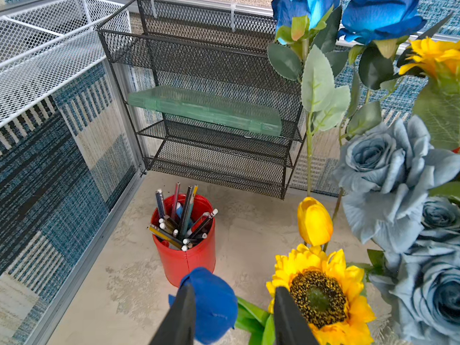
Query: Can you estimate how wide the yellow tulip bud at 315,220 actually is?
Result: 32mm
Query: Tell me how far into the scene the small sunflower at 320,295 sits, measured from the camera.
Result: 215mm
